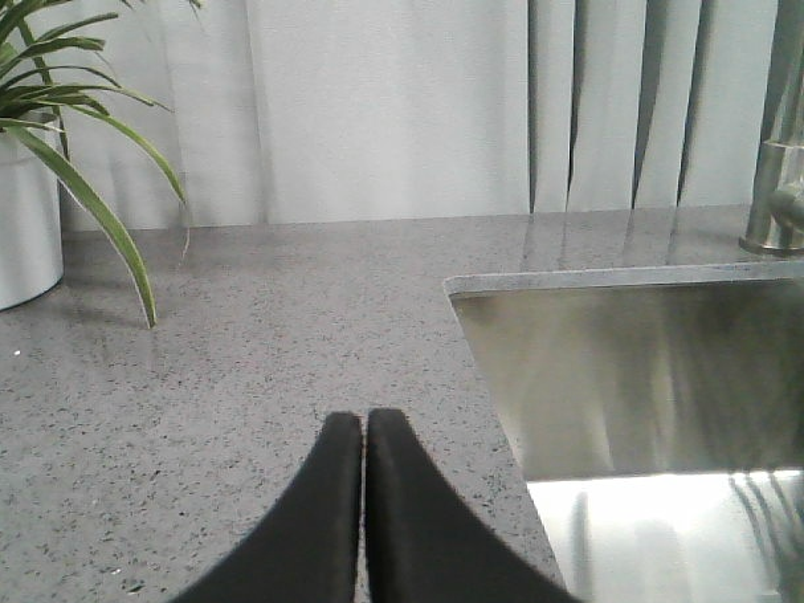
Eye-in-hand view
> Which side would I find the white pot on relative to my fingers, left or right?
left
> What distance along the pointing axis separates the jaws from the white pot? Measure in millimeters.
approximately 364 mm
